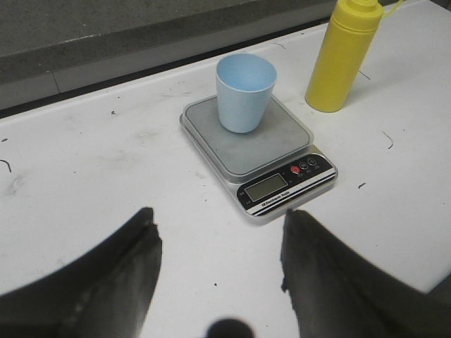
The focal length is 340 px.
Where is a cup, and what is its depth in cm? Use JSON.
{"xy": [246, 77], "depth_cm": 45.2}
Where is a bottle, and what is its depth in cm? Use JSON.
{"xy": [354, 21], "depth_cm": 44.4}
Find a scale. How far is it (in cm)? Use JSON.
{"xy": [271, 168], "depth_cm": 44.6}
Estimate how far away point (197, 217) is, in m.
0.42
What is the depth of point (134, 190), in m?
0.44
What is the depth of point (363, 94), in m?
0.60
